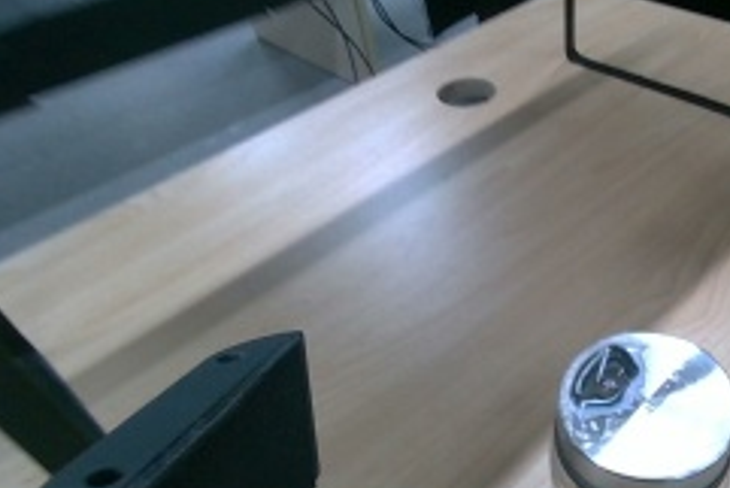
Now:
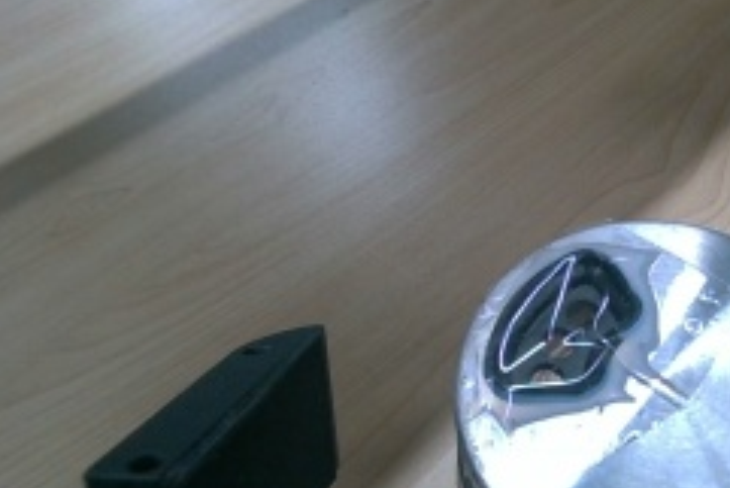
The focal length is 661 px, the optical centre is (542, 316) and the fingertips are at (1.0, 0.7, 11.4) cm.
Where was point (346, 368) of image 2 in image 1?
[456, 423]
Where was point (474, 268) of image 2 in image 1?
[542, 356]
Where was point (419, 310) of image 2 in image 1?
[507, 384]
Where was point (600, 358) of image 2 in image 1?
[620, 391]
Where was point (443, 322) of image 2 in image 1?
[524, 391]
